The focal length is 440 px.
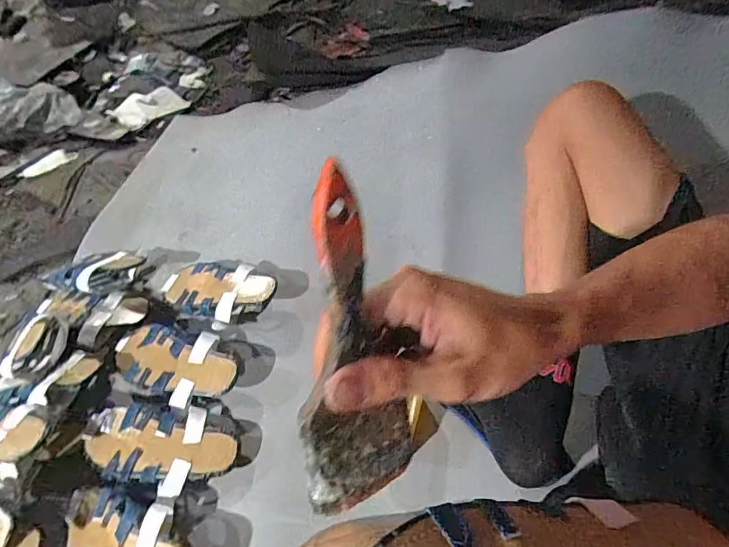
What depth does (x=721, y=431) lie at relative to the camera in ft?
1.314

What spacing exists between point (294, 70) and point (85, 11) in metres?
0.736

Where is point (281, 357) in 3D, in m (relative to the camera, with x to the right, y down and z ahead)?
(-0.133, 0.136, 0.727)

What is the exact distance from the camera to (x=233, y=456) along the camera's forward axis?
624mm

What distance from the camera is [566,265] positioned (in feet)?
1.952

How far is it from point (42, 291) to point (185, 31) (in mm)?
908

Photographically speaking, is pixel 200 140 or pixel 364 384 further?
pixel 200 140

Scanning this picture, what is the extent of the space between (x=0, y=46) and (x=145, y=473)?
1.419 m

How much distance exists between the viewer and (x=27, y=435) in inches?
24.34

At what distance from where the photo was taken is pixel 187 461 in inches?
24.47

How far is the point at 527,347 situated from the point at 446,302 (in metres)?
0.054

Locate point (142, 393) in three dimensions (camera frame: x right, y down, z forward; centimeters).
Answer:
(-33.8, 18.3, 69.6)

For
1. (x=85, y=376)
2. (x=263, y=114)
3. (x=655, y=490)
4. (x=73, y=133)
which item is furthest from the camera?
(x=73, y=133)

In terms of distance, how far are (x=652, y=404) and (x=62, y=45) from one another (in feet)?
5.717

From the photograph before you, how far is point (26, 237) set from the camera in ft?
3.179

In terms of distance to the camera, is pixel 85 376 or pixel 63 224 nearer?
pixel 85 376

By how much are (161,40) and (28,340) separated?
1.057m

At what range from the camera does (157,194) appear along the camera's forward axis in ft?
3.234

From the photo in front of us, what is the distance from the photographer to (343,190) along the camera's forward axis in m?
0.210

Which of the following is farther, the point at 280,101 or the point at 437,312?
the point at 280,101

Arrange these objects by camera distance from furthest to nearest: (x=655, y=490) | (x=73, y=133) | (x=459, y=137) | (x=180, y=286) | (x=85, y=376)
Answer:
(x=73, y=133)
(x=459, y=137)
(x=180, y=286)
(x=85, y=376)
(x=655, y=490)

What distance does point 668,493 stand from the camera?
0.433m

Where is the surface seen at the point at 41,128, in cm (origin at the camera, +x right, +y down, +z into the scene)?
(-78.6, -35.4, 112.6)
